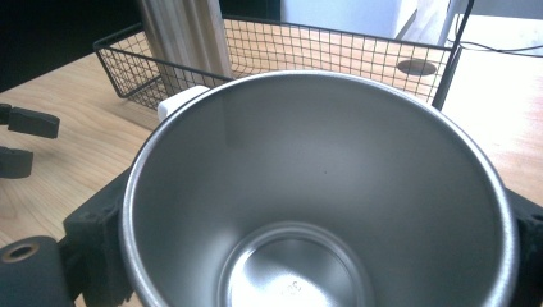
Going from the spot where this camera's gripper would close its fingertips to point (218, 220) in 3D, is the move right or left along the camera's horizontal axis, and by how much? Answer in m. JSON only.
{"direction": "left", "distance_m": 0.028}

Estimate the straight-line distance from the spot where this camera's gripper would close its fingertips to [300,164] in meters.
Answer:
0.004

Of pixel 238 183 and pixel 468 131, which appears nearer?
pixel 238 183

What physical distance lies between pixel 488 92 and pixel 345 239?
32.9cm

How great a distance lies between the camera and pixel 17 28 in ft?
2.744

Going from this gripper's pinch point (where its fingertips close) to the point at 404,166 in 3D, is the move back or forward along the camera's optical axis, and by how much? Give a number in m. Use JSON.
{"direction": "back", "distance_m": 0.022}

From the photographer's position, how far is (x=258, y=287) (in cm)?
10.5

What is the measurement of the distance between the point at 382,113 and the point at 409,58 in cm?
38.3

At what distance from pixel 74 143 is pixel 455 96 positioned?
452 millimetres

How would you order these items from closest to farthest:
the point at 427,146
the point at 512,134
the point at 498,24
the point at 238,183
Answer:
1. the point at 427,146
2. the point at 238,183
3. the point at 512,134
4. the point at 498,24

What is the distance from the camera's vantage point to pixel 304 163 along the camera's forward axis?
110 mm

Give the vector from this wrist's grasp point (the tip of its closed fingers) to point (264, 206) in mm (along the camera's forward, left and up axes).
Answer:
(7, 12, -16)

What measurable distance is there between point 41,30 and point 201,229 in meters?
1.135

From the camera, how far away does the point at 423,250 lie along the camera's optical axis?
8.4 centimetres

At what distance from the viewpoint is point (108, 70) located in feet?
1.163

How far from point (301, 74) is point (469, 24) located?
2.589 m

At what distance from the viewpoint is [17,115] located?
0.274m

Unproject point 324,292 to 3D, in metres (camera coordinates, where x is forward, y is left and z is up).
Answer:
(0.102, -0.020, -0.052)

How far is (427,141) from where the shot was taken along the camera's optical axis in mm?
82

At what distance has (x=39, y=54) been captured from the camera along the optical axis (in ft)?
2.924

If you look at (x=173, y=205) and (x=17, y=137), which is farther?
(x=17, y=137)

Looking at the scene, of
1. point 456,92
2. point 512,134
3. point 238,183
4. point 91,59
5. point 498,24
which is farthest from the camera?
point 498,24

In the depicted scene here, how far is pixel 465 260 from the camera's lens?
68mm

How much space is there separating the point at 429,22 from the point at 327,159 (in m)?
2.497

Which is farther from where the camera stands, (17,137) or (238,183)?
(17,137)

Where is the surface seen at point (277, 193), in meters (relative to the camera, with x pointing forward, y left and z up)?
(0.118, -0.003, -0.017)

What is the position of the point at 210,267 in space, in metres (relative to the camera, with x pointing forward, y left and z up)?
(0.099, 0.021, -0.041)
